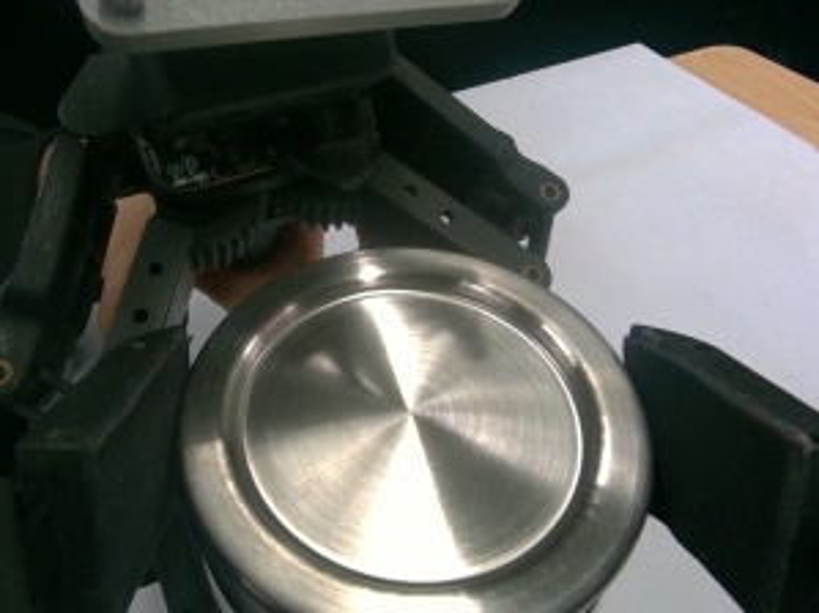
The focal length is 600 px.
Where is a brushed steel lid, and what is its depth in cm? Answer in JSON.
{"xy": [417, 411], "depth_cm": 8.5}
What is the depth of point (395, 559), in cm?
7.3
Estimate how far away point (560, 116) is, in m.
0.457
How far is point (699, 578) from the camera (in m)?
0.228
